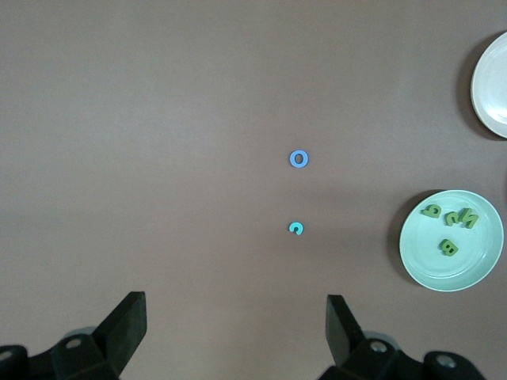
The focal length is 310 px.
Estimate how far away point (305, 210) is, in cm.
58.8
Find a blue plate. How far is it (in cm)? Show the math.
Location: (442, 268)
Endpoints: (451, 190), (451, 290)
Apparent size = 290 - 190 = 100 px
True size: about 19.7 cm
Depth = focal length * true size / apparent size = 310 * 19.7 / 100 = 61.1 cm
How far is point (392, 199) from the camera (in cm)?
58.9
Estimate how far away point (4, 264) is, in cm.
58.9
